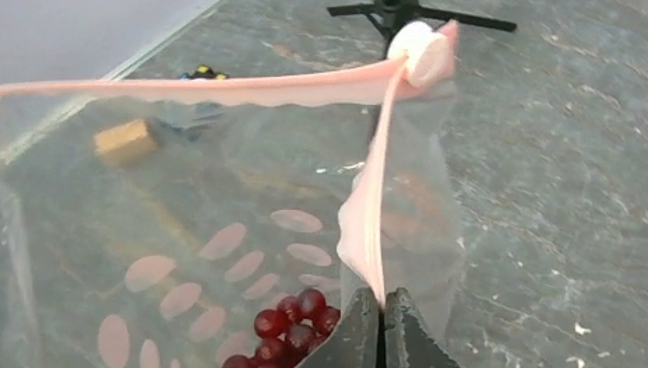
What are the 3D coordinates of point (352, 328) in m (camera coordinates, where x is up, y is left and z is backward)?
(-0.027, -0.006, -0.112)

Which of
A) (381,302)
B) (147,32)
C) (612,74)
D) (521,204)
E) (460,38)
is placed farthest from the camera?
(147,32)

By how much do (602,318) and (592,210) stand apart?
0.087 metres

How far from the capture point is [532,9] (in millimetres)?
569

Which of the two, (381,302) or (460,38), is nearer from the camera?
(381,302)

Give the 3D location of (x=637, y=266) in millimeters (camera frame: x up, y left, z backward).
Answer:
(-59, -228, -413)

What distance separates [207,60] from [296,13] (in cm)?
10.4

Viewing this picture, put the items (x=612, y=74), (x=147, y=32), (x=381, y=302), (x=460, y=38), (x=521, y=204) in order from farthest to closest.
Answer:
(x=147, y=32) → (x=460, y=38) → (x=612, y=74) → (x=521, y=204) → (x=381, y=302)

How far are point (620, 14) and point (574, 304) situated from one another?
288 mm

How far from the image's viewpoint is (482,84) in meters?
0.536

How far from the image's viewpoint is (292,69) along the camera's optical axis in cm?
60.3

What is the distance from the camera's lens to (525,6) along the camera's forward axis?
0.573 meters

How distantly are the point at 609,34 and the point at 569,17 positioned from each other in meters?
0.042

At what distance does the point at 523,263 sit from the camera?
43.7 centimetres

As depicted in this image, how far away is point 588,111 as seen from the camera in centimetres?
49.3

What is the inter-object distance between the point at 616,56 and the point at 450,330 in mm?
289

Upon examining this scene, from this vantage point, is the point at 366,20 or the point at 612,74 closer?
the point at 612,74

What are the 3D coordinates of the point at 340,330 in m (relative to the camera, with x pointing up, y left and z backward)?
(-0.027, -0.003, -0.111)

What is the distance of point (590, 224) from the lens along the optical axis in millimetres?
440

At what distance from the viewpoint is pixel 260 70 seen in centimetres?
61.4

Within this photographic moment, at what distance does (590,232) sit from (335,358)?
0.394 m

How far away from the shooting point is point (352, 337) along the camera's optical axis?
0.348 feet
